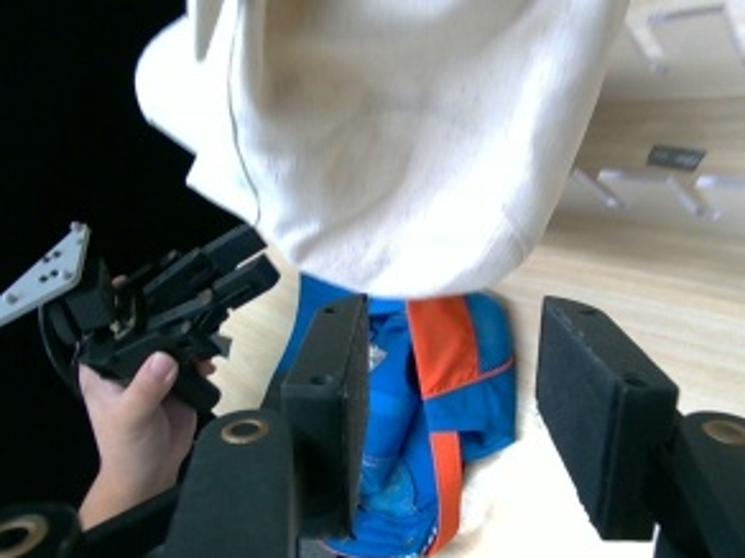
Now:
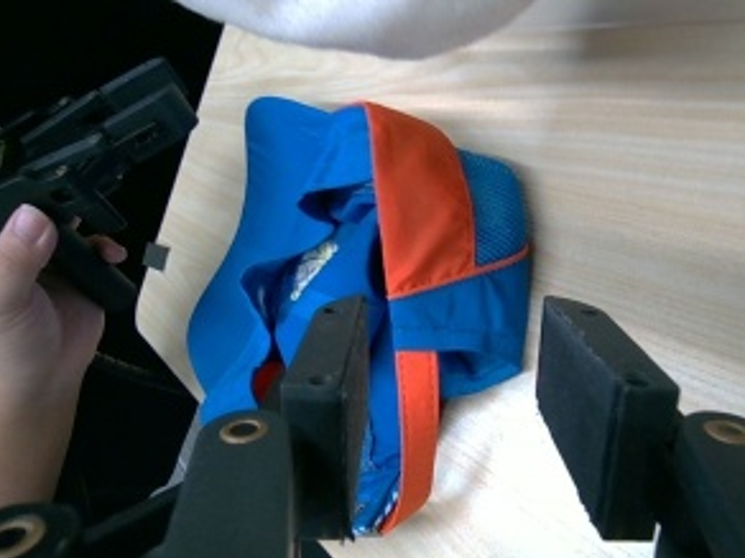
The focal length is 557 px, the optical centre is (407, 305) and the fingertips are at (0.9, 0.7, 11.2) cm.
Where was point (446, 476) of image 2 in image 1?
[469, 514]
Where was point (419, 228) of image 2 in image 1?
[440, 350]
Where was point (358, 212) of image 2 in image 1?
[394, 329]
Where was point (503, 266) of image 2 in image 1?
[498, 373]
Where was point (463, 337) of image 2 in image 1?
[474, 421]
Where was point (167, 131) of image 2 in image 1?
[258, 287]
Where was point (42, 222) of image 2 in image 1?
[169, 364]
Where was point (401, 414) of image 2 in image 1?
[436, 474]
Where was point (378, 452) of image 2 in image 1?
[420, 500]
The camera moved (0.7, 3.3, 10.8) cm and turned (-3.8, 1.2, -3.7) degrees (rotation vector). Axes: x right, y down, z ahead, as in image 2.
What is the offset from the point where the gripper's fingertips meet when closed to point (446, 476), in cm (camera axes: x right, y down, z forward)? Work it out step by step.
In image 1: (469, 514)
Lens distortion: small
Corrected for the turn = (469, 514) rotated by (3.8, -1.2, 3.7) degrees = (444, 476)
Disparity in x = 444 − 446 = -2 px, too small to triangulate
Depth ≈ 21.9 cm
Right of the camera = (x − centre x) × depth / focal length = (446 − 407) × 21.9 / 557 = 1.5 cm
Down from the camera = (y − centre y) × depth / focal length = (476 − 305) × 21.9 / 557 = 6.7 cm
Offset = (right, down, depth) − fingertips = (1.5, 6.7, 21.9) − (0.9, 0.7, 11.2) = (0.6, 6.0, 10.7) cm
Between the fingers? no
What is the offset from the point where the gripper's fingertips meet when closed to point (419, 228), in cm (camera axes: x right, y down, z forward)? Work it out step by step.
In image 1: (440, 350)
Lens distortion: small
Corrected for the turn = (440, 350) rotated by (3.8, -1.2, 3.7) degrees = (426, 315)
Disparity in y = 315 − 228 = 87 px
Pixels from centre = 315 − 305 = 10 px
Depth = (focal length × move down − pixels from centre × move ahead) / disparity = (557 × 3.3 − 10 × 10.8) / 87 = (1838.1 − 108) / 87 = 1730.1 / 87 = 19.9 cm
Right of the camera = (x − centre x) × depth / focal length = (419 − 407) × 19.9 / 557 = 0.4 cm
Down from the camera = (y − centre y) × depth / focal length = (228 − 305) × 19.9 / 557 = -2.8 cm
Offset = (right, down, depth) − fingertips = (0.4, -2.8, 19.9) − (0.9, 0.7, 11.2) = (-0.5, -3.5, 8.7) cm
Between the fingers? no
